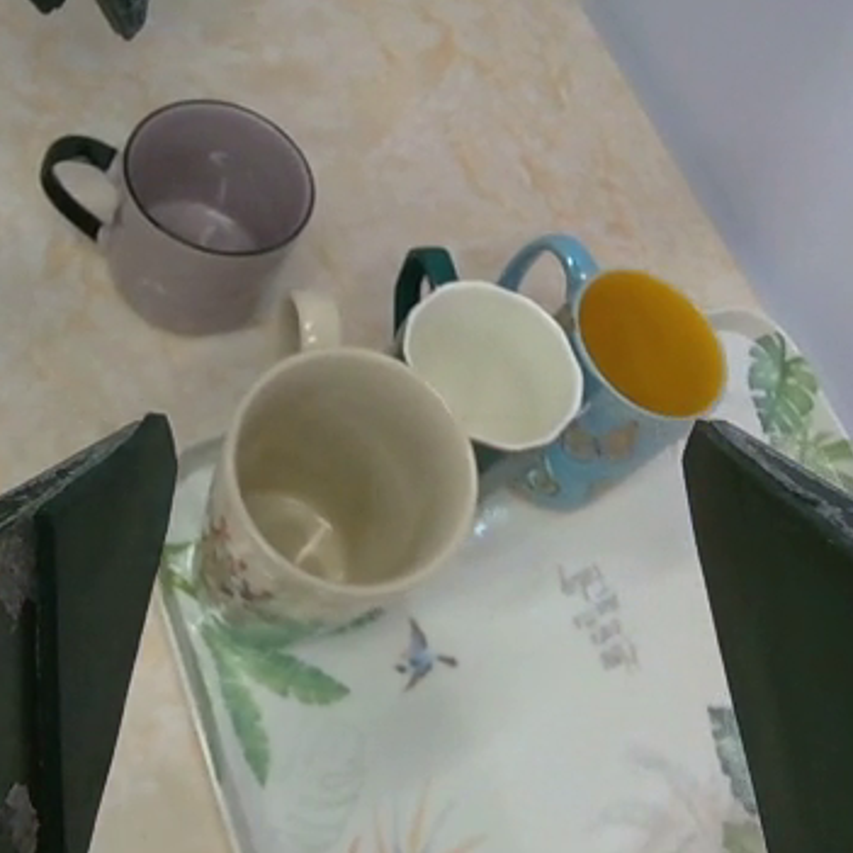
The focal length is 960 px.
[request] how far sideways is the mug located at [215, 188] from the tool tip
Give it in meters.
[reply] Left by 0.120 m.
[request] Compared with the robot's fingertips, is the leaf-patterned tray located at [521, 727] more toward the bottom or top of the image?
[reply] Bottom.
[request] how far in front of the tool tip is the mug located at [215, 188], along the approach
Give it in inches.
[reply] 11.3 in.
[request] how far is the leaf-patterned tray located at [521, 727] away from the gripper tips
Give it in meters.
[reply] 0.358 m.
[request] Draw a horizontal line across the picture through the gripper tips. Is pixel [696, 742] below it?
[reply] Yes.
